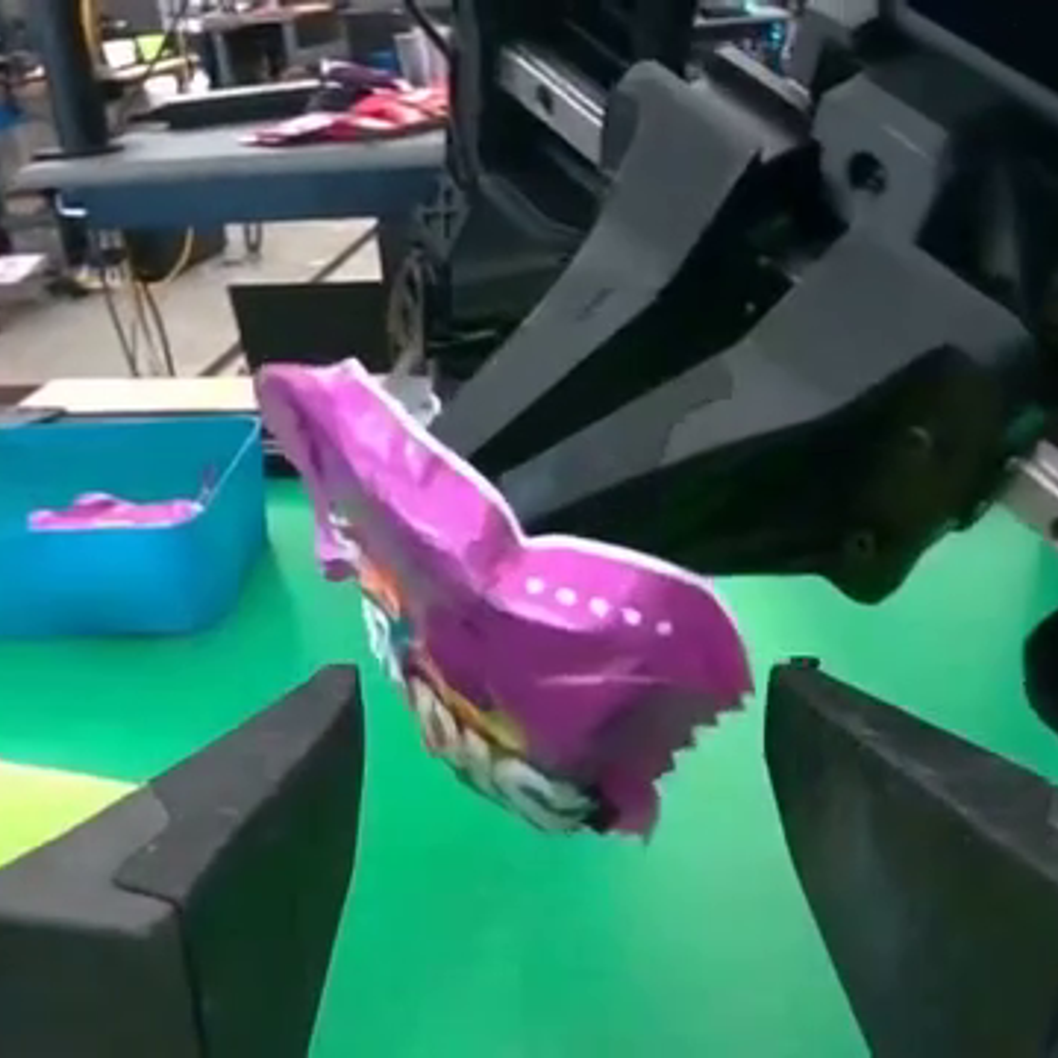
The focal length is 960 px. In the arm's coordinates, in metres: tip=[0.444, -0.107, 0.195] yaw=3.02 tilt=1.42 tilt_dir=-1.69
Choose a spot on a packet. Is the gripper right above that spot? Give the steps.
Packet: at (504, 648)
Going straight down, the gripper lands at: (569, 704)
Offset right in the picture ≈ -0.008 m
Offset up in the picture ≈ -0.011 m (measured parallel to the ground, though from here the point appears above the landing spot)
Picture right, in the arm's axes = (cos(yaw), sin(yaw)) = (cos(3.02), sin(3.02)) = (-0.993, 0.121)
Picture up, in the arm's axes = (-sin(yaw), cos(yaw)) = (-0.121, -0.993)
Move = offset right · picture right + offset up · picture up = -0.008 · (-0.993, 0.121) + (-0.011) · (-0.121, -0.993) = (0.009, 0.010) m
Goal = tip + move = (0.444, -0.107) + (0.009, 0.010) = (0.453, -0.097) m
Length of the move = √(0.009² + 0.010²) = 0.013 m
Lined up (within 0.02 m)? 0.013 < 0.02, so yes
